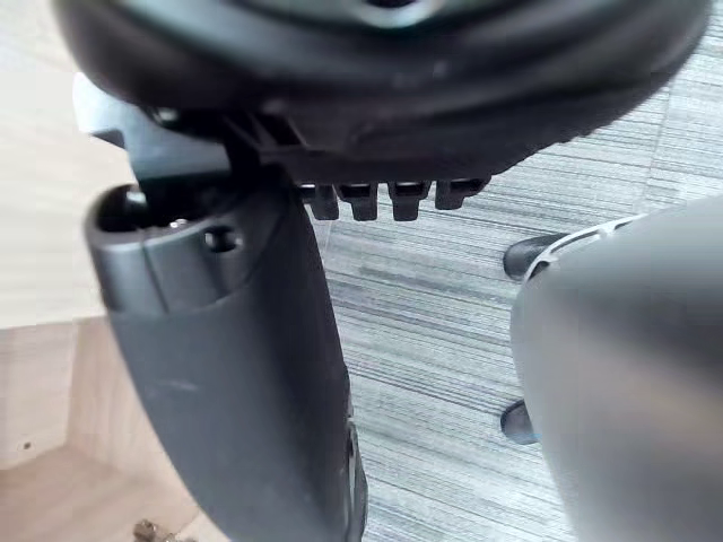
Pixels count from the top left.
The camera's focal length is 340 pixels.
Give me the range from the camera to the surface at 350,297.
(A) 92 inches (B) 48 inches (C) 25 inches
(C) 25 inches

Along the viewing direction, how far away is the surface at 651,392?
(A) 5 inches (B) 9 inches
(A) 5 inches

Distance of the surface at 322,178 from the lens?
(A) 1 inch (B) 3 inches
(B) 3 inches

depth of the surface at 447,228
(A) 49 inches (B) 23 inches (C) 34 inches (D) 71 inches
(B) 23 inches

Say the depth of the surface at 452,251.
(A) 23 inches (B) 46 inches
(A) 23 inches

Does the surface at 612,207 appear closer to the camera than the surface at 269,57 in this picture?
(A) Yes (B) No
(B) No

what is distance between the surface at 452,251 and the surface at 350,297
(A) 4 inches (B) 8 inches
(B) 8 inches

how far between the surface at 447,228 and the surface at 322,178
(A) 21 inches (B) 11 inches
(A) 21 inches

